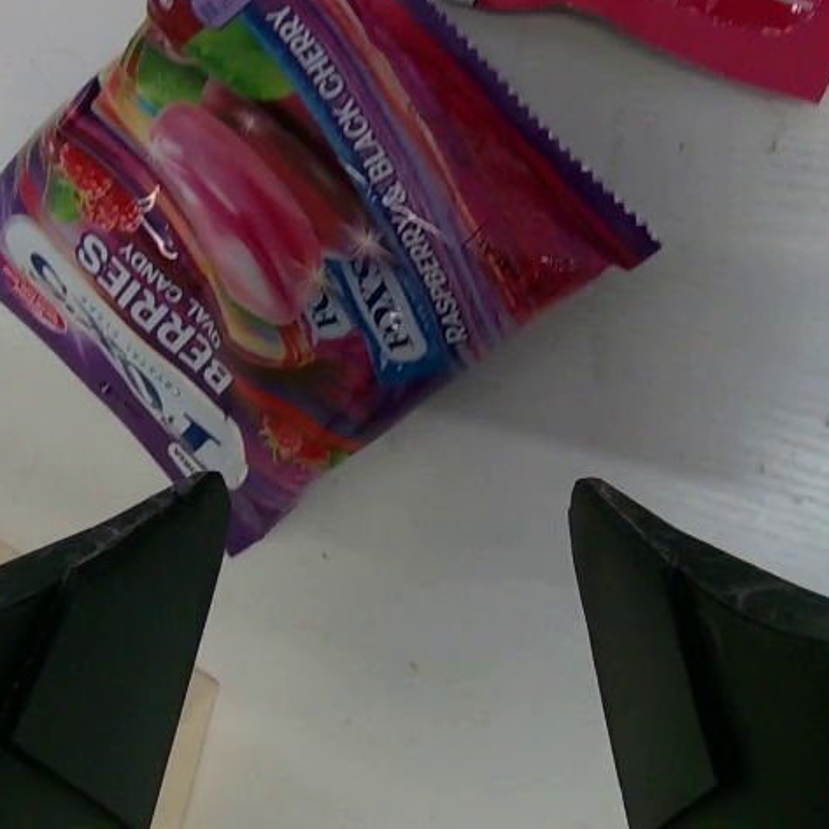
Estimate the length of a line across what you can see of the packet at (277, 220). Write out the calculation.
Actual size ≈ 10.5 cm
Edges: (121, 56), (436, 388)
Apparent size = √((436 − 121)² + (388 − 56)²) = 458 px
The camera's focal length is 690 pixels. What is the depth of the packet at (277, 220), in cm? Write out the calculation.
Distance from the camera = focal length × actual size / apparent size = 690 × 10.5 / 458 = 15.8 cm
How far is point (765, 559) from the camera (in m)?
0.17
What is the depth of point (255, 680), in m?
0.26
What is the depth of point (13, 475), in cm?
27.9
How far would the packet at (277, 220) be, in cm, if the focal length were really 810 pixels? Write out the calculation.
Distance from the camera = focal length × actual size / apparent size = 810 × 10.5 / 458 = 18.6 cm
